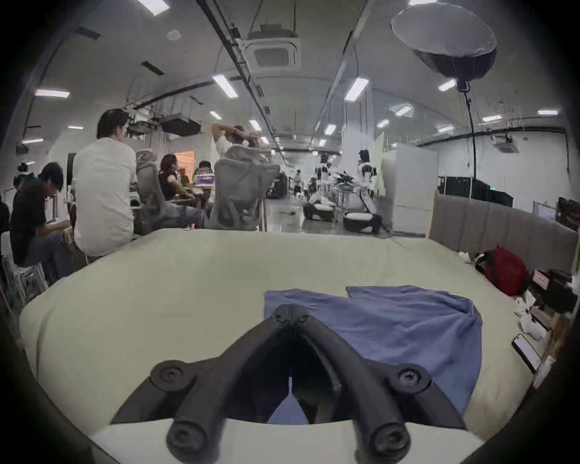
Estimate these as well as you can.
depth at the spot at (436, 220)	94.9 cm
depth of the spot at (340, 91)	480.7 cm
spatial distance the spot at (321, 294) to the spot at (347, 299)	7.4 cm
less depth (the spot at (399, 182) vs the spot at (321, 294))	The spot at (321, 294)
